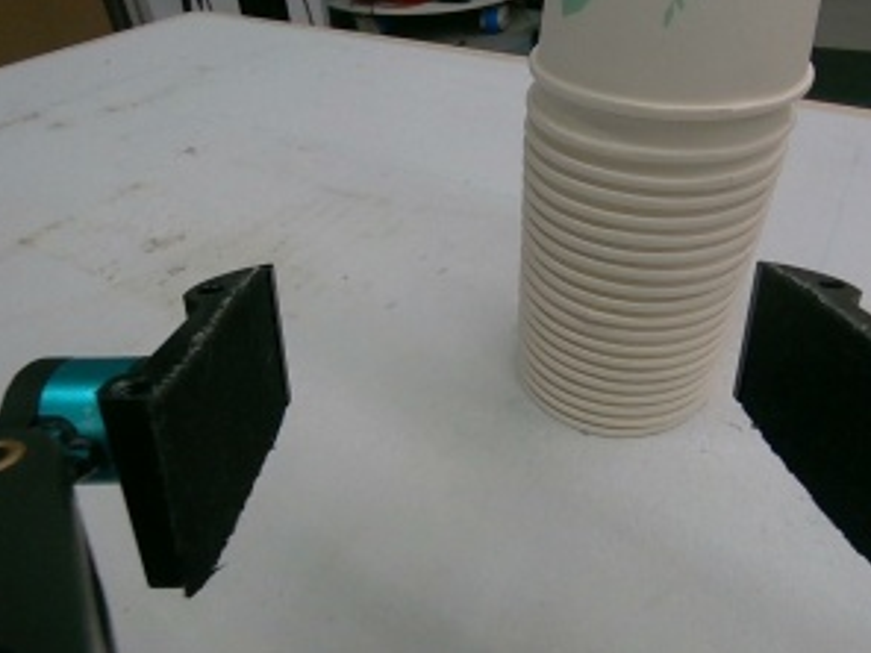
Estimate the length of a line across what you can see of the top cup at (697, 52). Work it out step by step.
Physical size ≈ 6.5 cm
Opposite edges: (534, 52), (807, 52)
Apparent size = 807 - 534 = 273 px
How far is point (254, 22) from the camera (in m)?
0.643
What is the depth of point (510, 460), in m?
0.209
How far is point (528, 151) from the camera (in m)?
0.181
